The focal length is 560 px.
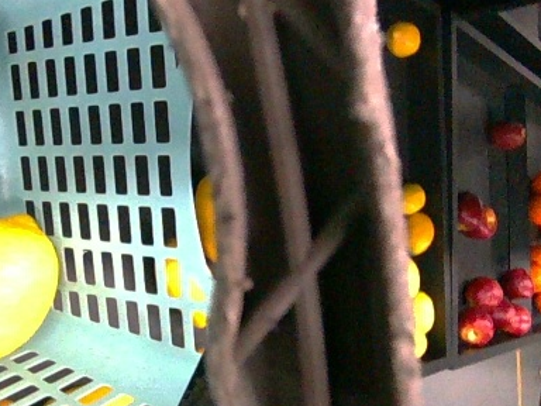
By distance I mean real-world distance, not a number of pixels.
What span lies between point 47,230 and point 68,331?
2.39 inches

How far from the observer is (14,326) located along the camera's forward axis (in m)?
0.289

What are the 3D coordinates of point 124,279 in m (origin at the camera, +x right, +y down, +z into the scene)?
(-0.079, 0.042, 0.297)

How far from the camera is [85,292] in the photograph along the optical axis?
0.314 metres

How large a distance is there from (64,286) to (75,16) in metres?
0.154

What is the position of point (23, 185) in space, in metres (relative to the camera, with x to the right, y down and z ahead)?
(-0.147, -0.011, 0.319)

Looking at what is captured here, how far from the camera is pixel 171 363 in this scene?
0.937 ft

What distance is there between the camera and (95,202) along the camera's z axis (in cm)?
29.4

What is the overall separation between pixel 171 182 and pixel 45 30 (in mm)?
111

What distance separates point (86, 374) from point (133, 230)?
8.0cm

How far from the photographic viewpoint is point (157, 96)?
0.264m

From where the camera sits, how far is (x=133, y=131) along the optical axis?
0.274 metres

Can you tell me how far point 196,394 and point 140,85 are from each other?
0.213 m

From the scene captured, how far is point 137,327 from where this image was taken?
0.299 m

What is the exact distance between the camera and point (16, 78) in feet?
1.013

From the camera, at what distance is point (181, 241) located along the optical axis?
271 millimetres

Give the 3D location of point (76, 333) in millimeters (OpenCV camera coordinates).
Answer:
(-111, 75, 313)
